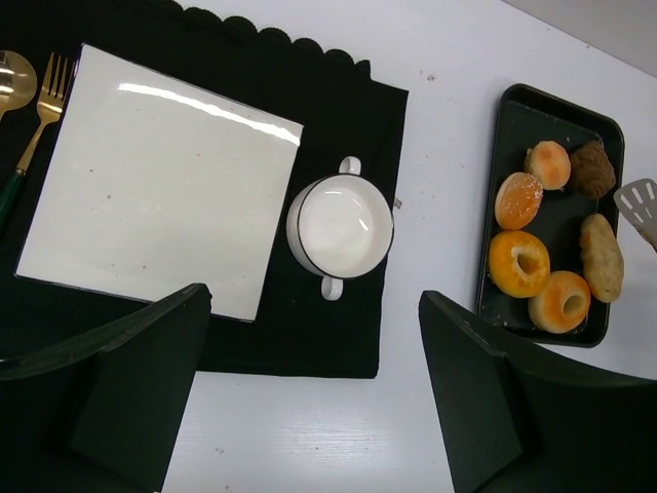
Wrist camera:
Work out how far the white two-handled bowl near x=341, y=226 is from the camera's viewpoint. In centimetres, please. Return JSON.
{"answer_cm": 44.0}
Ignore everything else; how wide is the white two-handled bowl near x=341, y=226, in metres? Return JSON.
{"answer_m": 0.111}
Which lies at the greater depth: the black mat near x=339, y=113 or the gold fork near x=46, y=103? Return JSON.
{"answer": "black mat"}
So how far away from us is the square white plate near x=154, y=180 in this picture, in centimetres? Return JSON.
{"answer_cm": 38.4}
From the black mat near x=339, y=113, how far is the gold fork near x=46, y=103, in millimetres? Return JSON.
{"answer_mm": 283}
